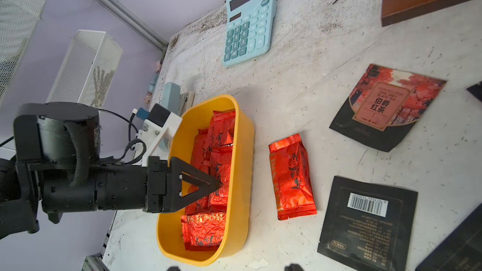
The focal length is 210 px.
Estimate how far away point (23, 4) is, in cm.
42.4
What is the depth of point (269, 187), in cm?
31.6
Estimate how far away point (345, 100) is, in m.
0.28
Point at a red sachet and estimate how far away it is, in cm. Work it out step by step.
Location: (291, 175)
Edges: (285, 138), (297, 216)
Apparent size = √((297 - 285)² + (216 - 138)²) = 79 px
Actual size ≈ 10.5 cm
Distance = focal length · actual size / apparent size = 210 · 10.5 / 79 = 27.9 cm
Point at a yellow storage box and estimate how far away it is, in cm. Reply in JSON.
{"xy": [243, 169], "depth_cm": 30.3}
